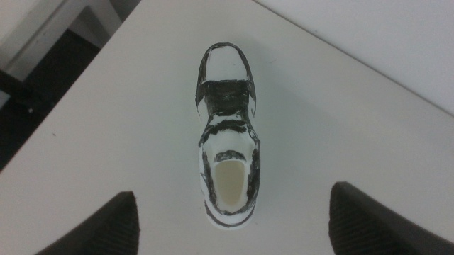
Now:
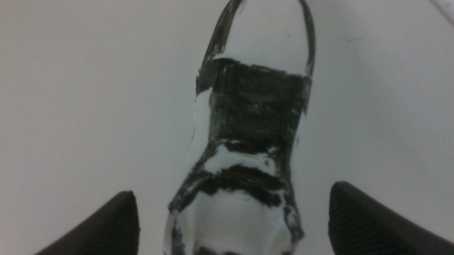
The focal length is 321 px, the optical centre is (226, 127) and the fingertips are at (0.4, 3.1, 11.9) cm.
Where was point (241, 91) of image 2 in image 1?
[218, 92]
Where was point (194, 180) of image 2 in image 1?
[206, 129]
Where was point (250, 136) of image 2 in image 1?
[227, 109]
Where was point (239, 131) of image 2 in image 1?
[221, 108]
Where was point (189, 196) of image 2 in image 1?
[206, 135]
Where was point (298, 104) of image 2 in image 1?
[246, 92]
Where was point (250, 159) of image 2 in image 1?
[229, 117]
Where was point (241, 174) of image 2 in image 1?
[226, 123]
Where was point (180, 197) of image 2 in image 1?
[202, 137]
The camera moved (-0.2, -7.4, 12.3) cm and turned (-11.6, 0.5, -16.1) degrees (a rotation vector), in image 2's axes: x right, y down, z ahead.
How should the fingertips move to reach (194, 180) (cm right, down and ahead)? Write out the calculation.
In image 1: (206, 129)
Lens distortion: small
With the camera's turn undone = (206, 129) rotated by (11.6, -0.5, 16.1) degrees = (212, 58)
Shift in y = 58 − 180 = -122 px
Pixels from centre = 58 − 127 = -69 px
Depth = (focal length × move down − pixels from centre × move ahead) / shift = (321 × (-7.4) − (-69) × 12.3) / (-122) = (-2375.4 − (-848.7)) / (-122) = -1526.7 / (-122) = 12.5 cm
Right of the camera = (x − centre x) × depth / focal length = (194 − 226) × 12.5 / 321 = -1.2 cm
Down from the camera = (y − centre y) × depth / focal length = (180 − 127) × 12.5 / 321 = 2.1 cm
Offset = (right, down, depth) − fingertips = (-1.2, 2.1, 12.5) − (0.4, 3.1, 11.9) = (-1.6, -1.0, 0.6) cm
Would the fingertips close on that exact spot? maybe
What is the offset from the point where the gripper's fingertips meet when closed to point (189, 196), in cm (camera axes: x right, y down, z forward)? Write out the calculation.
In image 1: (206, 135)
Lens distortion: small
With the camera's turn undone = (206, 135) rotated by (11.6, -0.5, 16.1) degrees = (211, 64)
Shift in y = 64 − 196 = -132 px
Pixels from centre = 64 − 127 = -63 px
Depth = (focal length × move down − pixels from centre × move ahead) / shift = (321 × (-7.4) − (-63) × 12.3) / (-132) = (-2375.4 − (-774.9)) / (-132) = -1600.5 / (-132) = 12.1 cm
Right of the camera = (x − centre x) × depth / focal length = (189 − 226) × 12.1 / 321 = -1.4 cm
Down from the camera = (y − centre y) × depth / focal length = (196 − 127) × 12.1 / 321 = 2.6 cm
Offset = (right, down, depth) − fingertips = (-1.4, 2.6, 12.1) − (0.4, 3.1, 11.9) = (-1.8, -0.5, 0.2) cm
Would the fingertips close on that exact spot? yes
